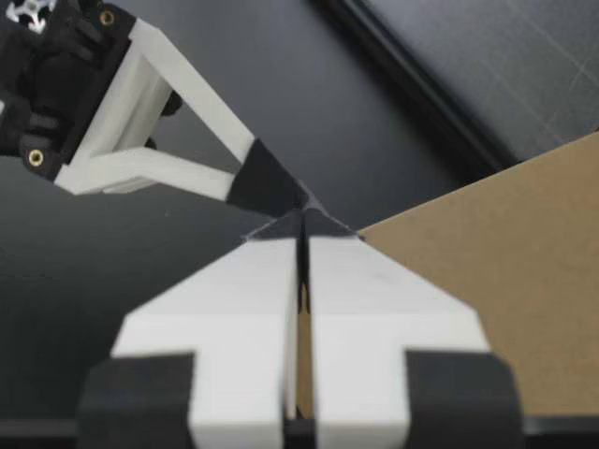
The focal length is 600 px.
Which is the far one, pixel (x=591, y=177) or pixel (x=470, y=177)?

pixel (x=470, y=177)

Can you see whether pixel (x=78, y=340) or pixel (x=78, y=202) is farther from the camera?

pixel (x=78, y=202)

Which object lies further away from the lens, pixel (x=148, y=43) or pixel (x=387, y=316)?

pixel (x=148, y=43)

Please estimate how far pixel (x=80, y=78) lies from pixel (x=591, y=177). In centimeters, please.

20.6

Depth estimate for pixel (x=80, y=78), please. In centimeters, please.

20.4

Say how far pixel (x=78, y=202) is from pixel (x=470, y=177). In centimeters, please.

26.2

